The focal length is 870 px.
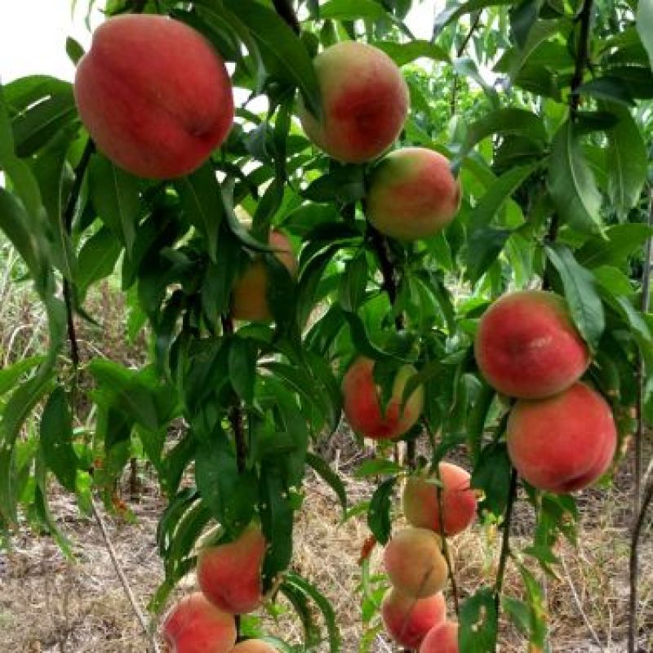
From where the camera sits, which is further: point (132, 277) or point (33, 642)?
point (33, 642)

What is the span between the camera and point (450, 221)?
83 centimetres

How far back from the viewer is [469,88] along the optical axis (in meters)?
3.17

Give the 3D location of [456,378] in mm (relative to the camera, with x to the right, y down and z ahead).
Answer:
(112, 45, 746)

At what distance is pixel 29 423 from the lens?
2.65 meters

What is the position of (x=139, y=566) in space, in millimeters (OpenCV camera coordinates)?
(-578, 739, 2672)

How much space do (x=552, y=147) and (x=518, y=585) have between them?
2.01 meters

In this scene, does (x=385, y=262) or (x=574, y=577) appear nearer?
(x=385, y=262)

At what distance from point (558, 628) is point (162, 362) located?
184cm

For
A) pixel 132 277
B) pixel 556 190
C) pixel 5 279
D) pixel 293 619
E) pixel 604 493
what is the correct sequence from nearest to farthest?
pixel 556 190 → pixel 132 277 → pixel 293 619 → pixel 5 279 → pixel 604 493

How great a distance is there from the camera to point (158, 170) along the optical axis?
0.57 m

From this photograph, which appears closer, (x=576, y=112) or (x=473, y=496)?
(x=576, y=112)

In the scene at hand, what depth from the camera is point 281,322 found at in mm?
783

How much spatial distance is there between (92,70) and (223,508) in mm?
437

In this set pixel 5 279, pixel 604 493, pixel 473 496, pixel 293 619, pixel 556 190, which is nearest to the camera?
pixel 556 190

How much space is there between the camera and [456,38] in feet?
7.63

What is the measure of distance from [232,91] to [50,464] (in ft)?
1.44

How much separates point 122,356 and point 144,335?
0.43 ft

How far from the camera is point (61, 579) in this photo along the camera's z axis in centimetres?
262

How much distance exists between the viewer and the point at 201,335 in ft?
2.82

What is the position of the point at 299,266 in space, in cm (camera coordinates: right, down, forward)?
(-3, -6, 89)

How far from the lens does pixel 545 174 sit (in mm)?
764

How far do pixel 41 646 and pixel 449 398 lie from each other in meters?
1.75
